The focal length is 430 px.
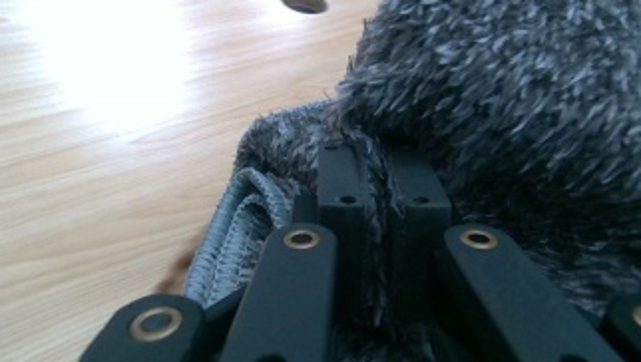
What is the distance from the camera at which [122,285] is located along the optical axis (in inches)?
8.47

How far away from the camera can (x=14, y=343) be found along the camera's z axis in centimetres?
19.1

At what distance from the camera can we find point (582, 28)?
98 mm

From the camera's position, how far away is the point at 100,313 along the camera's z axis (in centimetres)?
20.5

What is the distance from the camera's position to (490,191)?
10.2cm

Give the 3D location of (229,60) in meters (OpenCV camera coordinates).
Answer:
(-0.074, -0.099, 0.358)

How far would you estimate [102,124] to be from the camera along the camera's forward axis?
0.936 ft

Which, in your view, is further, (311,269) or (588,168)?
(588,168)

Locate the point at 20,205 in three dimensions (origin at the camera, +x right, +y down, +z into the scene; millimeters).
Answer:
(-159, 13, 236)

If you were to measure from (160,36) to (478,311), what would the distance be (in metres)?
0.368

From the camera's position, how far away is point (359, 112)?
0.111 metres

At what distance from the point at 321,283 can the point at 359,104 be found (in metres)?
0.058

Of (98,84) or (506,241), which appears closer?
(506,241)

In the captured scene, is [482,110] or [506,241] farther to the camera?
[482,110]

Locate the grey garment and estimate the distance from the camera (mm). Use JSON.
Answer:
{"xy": [552, 100], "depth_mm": 92}

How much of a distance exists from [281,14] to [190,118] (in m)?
0.179

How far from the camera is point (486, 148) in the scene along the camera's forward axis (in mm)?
98
